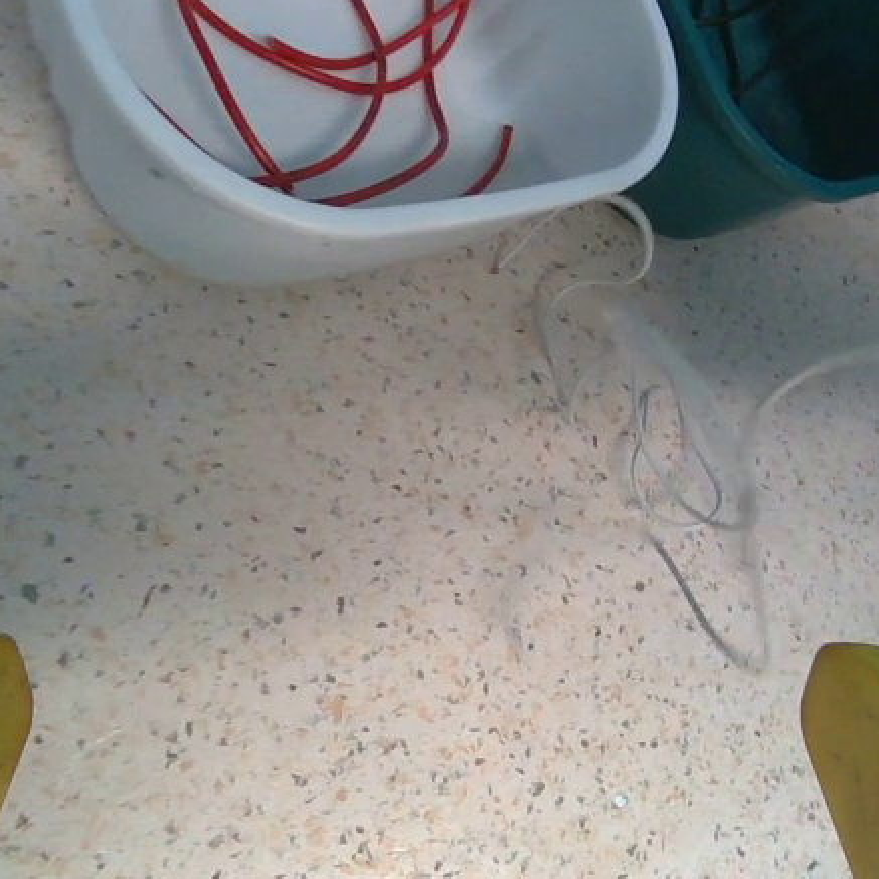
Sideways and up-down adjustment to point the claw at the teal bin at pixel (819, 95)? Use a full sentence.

The planar move that aligns the end effector with the teal bin at pixel (819, 95) is 17.7 cm right and 3.5 cm up.

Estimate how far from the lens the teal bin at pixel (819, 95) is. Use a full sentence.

The teal bin at pixel (819, 95) has a depth from the camera of 34.1 cm.

